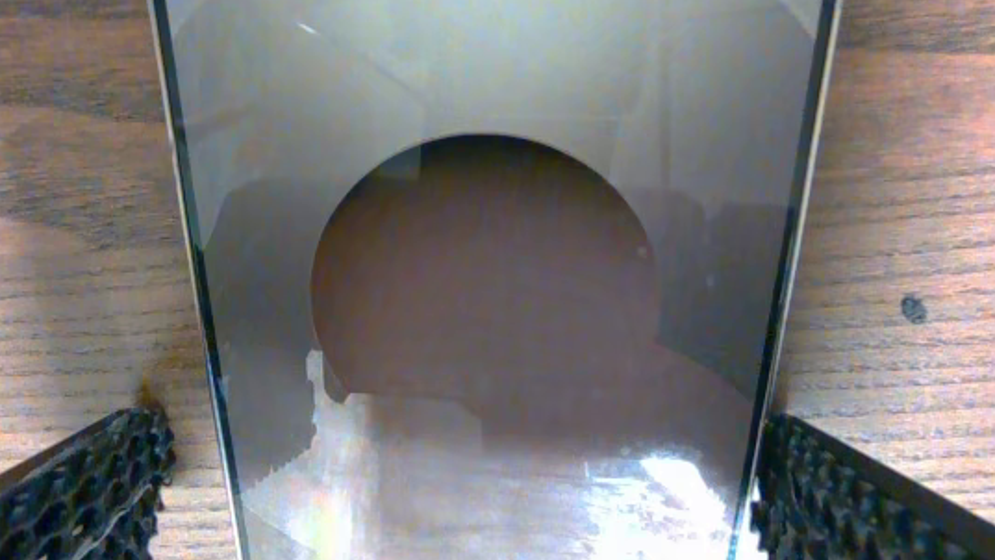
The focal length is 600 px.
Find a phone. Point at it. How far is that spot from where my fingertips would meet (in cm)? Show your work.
Where the fingertips would meet: at (467, 448), depth ≈ 9.5 cm
Phone: at (495, 86), depth ≈ 6.9 cm
Ahead = object depth - fingertip depth = 6.9 - 9.5 = -2.6 cm
Right of the fingertips ≈ 0.4 cm
Down from the fingertips ≈ -5.1 cm
Distance = √(ahead² + right² + down²) = √((-2.6)² + 0.4² + (-5.1)²) = 5.7 cm
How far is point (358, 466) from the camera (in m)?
0.088
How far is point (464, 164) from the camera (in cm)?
7.3
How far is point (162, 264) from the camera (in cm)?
8.7
